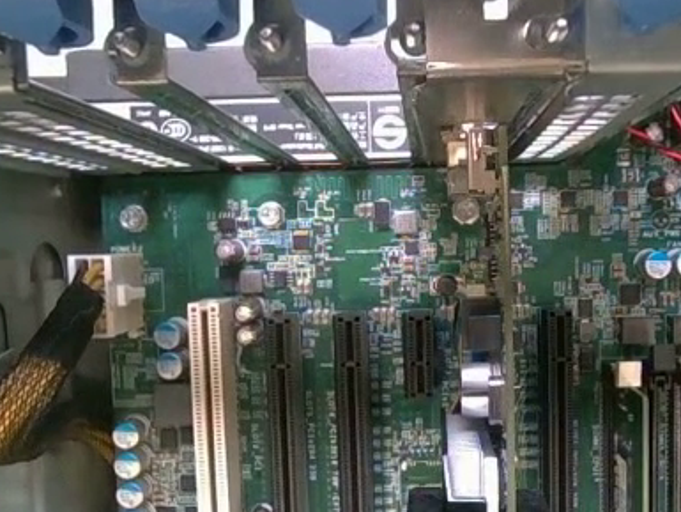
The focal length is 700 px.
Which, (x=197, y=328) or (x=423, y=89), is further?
(x=197, y=328)

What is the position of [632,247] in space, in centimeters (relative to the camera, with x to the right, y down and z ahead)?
(8.7, -0.3, 20.0)

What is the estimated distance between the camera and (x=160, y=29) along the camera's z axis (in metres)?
0.096

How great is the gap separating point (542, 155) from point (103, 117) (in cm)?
10.9

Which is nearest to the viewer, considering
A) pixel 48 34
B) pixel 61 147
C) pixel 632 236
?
pixel 48 34

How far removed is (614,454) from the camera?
0.201 meters

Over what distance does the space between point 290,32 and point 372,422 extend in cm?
13.7

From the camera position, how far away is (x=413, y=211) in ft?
0.680

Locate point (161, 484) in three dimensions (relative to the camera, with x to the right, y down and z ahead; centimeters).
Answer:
(-5.4, 7.0, 21.6)

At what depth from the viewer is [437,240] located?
0.207 metres

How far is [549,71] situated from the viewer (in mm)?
100

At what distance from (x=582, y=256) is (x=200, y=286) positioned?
4.50 inches

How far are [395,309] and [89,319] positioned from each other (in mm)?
84

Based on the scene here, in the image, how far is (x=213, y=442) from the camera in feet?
0.671

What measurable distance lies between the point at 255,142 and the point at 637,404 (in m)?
0.133

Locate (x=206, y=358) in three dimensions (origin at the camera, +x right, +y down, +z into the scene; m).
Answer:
(-0.038, 0.029, 0.204)

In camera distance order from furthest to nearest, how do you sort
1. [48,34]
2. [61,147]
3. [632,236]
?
[632,236] > [61,147] > [48,34]

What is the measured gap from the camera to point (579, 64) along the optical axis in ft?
0.322

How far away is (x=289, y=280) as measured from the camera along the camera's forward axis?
0.695 ft

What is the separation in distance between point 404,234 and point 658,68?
4.57 inches

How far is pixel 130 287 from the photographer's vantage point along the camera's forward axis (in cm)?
20.5

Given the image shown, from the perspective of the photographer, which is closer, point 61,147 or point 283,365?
point 61,147

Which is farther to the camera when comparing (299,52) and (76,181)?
(76,181)
